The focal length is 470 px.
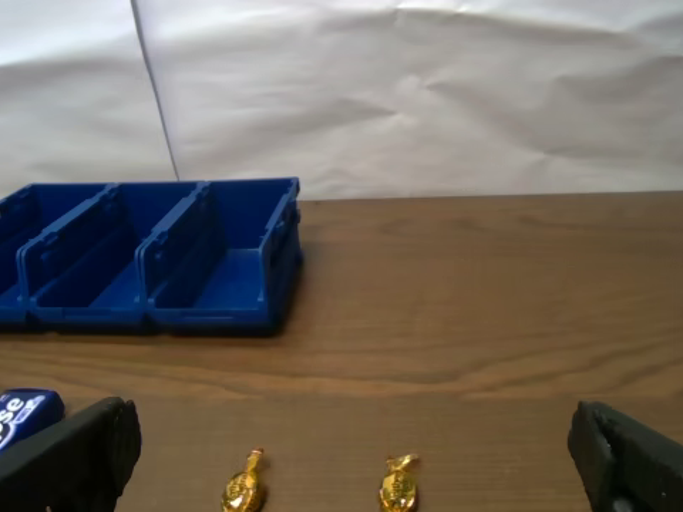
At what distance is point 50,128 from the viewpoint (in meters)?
0.597

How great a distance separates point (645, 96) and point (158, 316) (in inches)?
22.08

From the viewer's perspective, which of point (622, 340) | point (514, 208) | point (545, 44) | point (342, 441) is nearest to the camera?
point (342, 441)

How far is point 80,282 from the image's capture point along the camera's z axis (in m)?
0.427

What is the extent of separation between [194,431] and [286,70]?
39.5 cm

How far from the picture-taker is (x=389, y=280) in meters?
0.444

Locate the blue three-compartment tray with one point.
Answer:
(212, 305)

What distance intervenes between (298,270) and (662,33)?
46.3 centimetres

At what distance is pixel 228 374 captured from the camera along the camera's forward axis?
351mm

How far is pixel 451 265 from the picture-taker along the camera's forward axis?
46.2 centimetres

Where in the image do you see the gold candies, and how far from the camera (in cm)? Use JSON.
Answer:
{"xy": [244, 485], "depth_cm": 25.8}

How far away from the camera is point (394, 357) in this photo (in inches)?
13.88

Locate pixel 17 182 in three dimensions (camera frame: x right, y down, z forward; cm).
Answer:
(-43.9, -9.9, 64.7)

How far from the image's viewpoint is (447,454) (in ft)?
0.909

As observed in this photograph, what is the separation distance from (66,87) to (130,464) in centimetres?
60.2

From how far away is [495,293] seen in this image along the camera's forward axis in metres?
0.414

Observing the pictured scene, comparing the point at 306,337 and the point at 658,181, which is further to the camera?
the point at 658,181

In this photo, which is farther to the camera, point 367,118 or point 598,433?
point 367,118

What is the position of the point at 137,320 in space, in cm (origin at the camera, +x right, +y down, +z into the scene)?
(-16.1, 5.1, 37.3)
